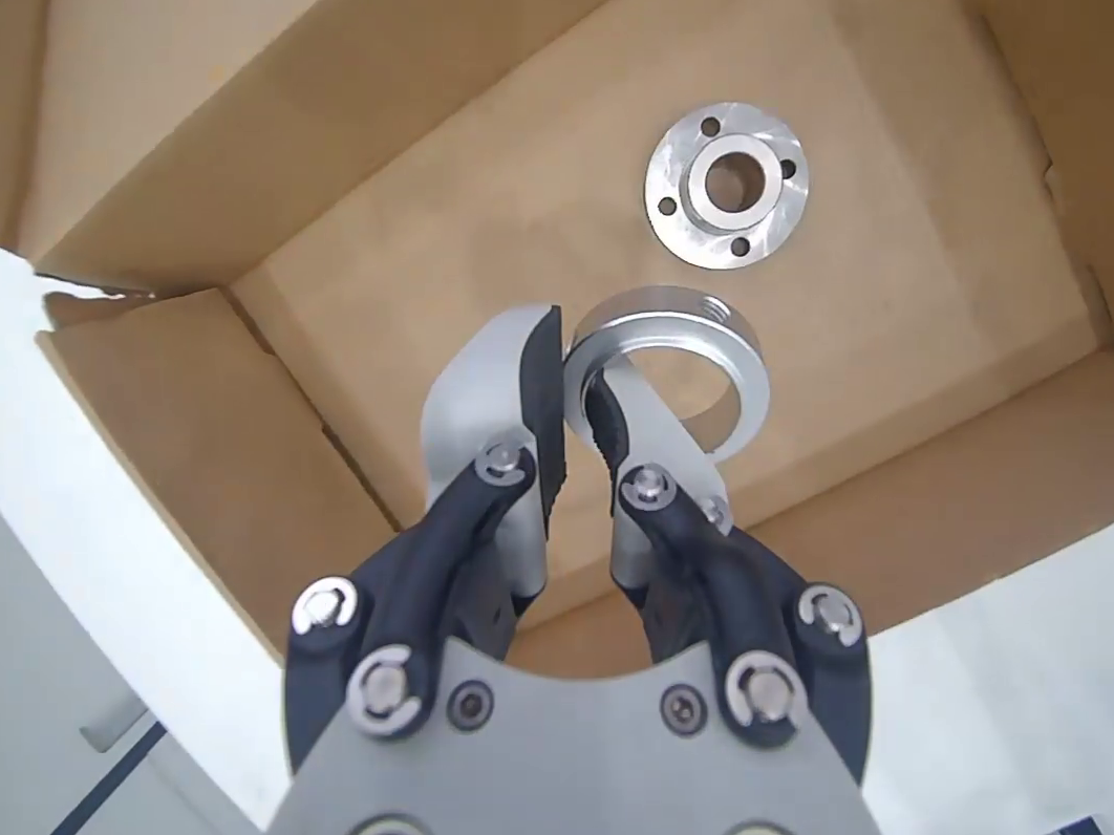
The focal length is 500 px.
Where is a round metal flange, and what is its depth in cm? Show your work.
Pixel: (681, 167)
Edges: (698, 265), (754, 107)
Apparent size = √((754 - 698)² + (265 - 107)²) = 168 px
Physical size ≈ 5.6 cm
Depth = focal length · physical size / apparent size = 500 · 5.6 / 168 = 16.7 cm
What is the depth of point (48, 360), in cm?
15.1
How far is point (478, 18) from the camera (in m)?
0.152
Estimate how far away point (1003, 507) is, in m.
0.152
